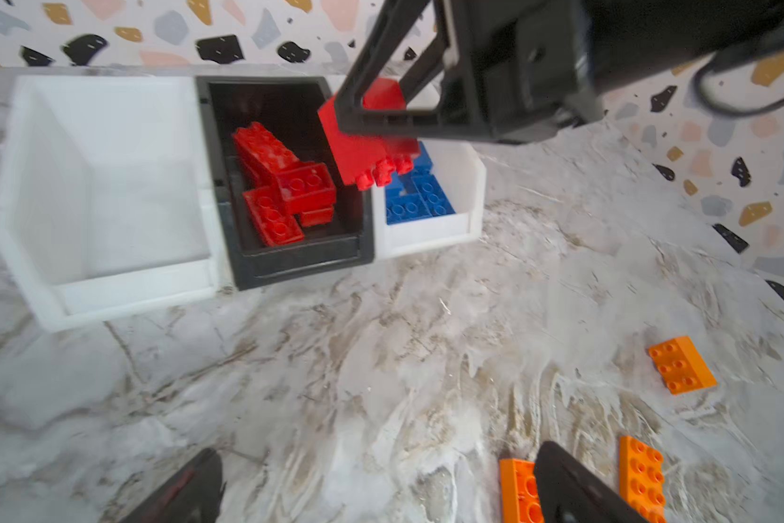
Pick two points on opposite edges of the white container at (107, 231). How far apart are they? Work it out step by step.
Actual span ≈ 18.5 cm
Edges: (77, 77), (122, 315)
Span in the image = √((122 - 77)² + (315 - 77)²) = 242 px
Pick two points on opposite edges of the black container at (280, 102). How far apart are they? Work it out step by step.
Actual span ≈ 18.2 cm
Edges: (269, 78), (308, 274)
Span in the image = √((308 - 269)² + (274 - 78)²) = 200 px
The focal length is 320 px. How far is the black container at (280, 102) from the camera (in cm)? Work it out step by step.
Distance = focal length × actual span / span in the image = 320 × 18.2 / 200 = 29.1 cm
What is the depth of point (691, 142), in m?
0.541
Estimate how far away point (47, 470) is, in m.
0.202
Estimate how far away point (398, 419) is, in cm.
26.0
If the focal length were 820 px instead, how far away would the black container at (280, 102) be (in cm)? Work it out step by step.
Distance = focal length × actual span / span in the image = 820 × 18.2 / 200 = 74.6 cm
